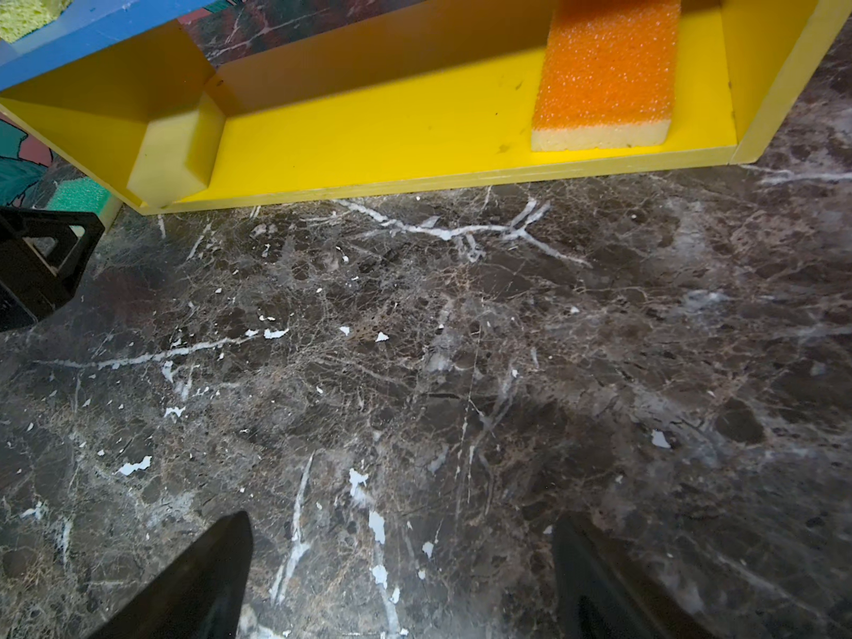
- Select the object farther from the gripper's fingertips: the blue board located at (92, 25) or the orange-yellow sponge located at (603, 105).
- The blue board.
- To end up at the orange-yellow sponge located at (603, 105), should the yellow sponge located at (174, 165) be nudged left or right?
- Right.
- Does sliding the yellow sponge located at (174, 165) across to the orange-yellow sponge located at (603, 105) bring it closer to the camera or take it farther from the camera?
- Closer.
